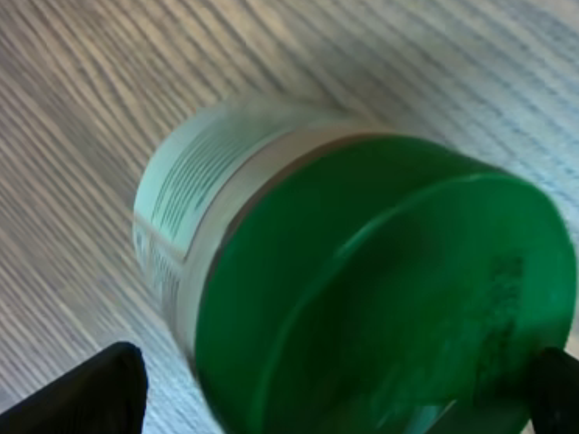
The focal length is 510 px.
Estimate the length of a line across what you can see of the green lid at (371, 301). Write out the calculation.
Physical size ≈ 6.7 cm
Endpoints: (203, 300), (573, 304)
Size in the image = √((573 - 203)² + (304 - 300)²) = 370 px
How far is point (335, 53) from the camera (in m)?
0.16
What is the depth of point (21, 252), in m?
0.18
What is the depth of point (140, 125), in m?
0.17
